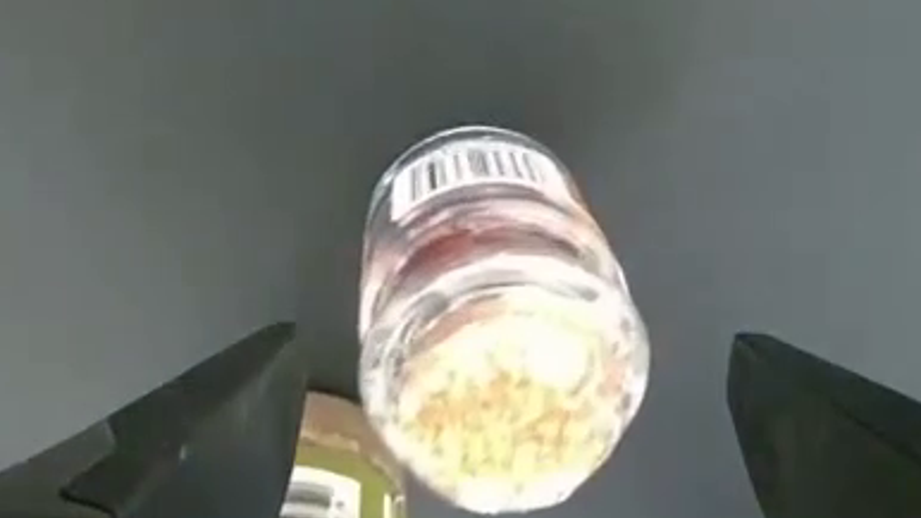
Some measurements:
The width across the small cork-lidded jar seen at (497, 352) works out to 3.9 centimetres.
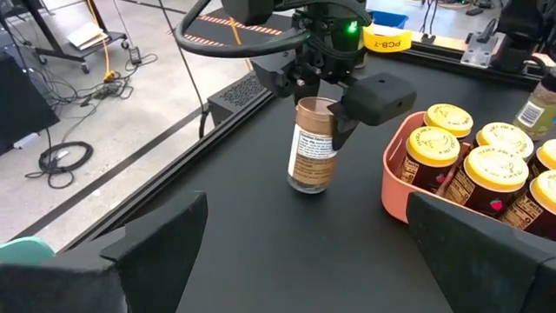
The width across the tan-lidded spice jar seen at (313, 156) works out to 4.9 centimetres.
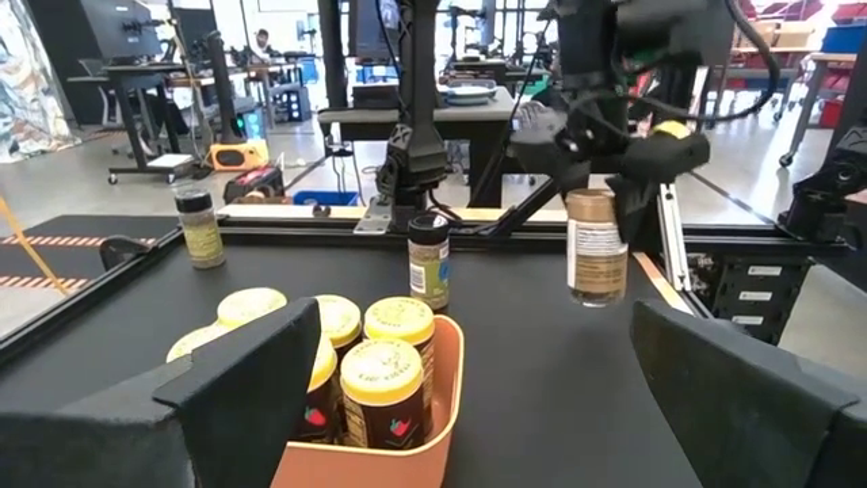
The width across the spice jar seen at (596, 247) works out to 5.8 centimetres.
